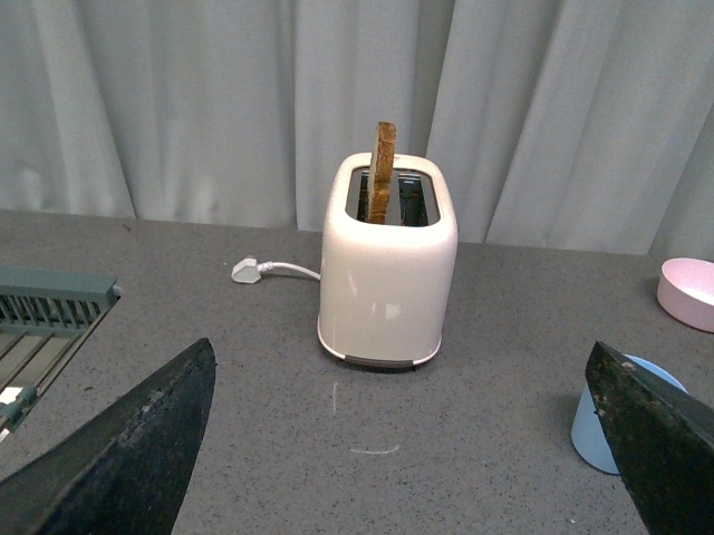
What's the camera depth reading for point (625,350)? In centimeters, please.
around 52 centimetres

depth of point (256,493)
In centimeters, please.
around 36 centimetres

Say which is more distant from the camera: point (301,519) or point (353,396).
point (353,396)

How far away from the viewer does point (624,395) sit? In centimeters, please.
around 9 centimetres

